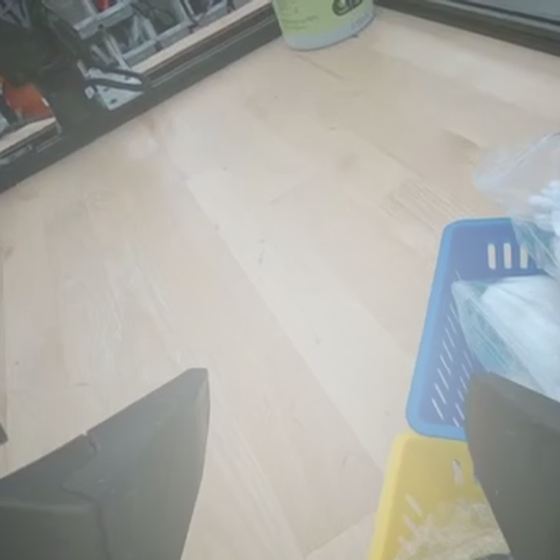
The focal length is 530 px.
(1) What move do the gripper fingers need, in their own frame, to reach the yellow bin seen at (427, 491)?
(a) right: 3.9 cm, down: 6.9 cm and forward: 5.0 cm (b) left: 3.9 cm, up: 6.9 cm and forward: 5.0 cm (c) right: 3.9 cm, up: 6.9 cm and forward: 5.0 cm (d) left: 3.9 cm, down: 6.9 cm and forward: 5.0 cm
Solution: (a) right: 3.9 cm, down: 6.9 cm and forward: 5.0 cm
